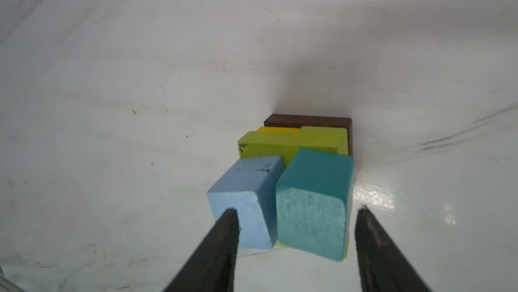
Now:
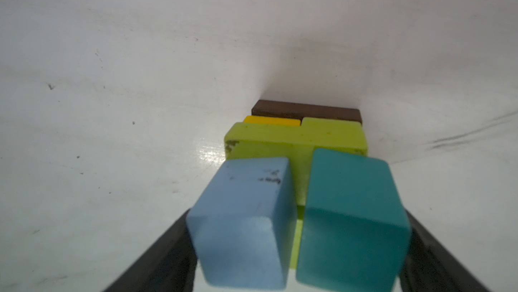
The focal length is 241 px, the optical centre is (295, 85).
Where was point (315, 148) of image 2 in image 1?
[300, 148]
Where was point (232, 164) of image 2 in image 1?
[242, 161]
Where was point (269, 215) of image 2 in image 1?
[255, 191]
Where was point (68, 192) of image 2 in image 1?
[146, 191]
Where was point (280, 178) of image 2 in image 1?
[270, 169]
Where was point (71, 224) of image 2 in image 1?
[149, 216]
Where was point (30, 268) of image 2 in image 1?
[123, 251]
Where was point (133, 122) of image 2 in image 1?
[186, 136]
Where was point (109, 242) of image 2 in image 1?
[174, 232]
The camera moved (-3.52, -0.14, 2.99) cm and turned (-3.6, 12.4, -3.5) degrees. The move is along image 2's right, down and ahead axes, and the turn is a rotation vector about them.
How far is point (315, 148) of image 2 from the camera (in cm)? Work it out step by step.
Same point in image 1: (300, 148)
Lens distortion: small
With the camera's turn undone = (300, 148) rotated by (3.6, -12.4, 3.5) degrees = (244, 132)
Shift in x = 244 - 315 = -71 px
Pixels from centre = 244 - 295 = -51 px
Depth = (focal length * move right - pixels from centre * move ahead) / shift = (241 * (-3.52) - (-51) * 2.99) / (-71) = (-848.32 - (-152.49)) / (-71) = -695.83 / (-71) = 9.8 cm
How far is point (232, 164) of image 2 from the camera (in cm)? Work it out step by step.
Same point in image 1: (242, 161)
Lens distortion: small
With the camera's turn undone = (242, 161) rotated by (3.6, -12.4, 3.5) degrees = (181, 145)
Shift in x = 181 - 232 = -51 px
Pixels from centre = 181 - 295 = -114 px
Depth = (focal length * move right - pixels from centre * move ahead) / shift = (241 * (-3.52) - (-114) * 2.99) / (-51) = (-848.32 - (-340.86)) / (-51) = -507.46 / (-51) = 10.0 cm
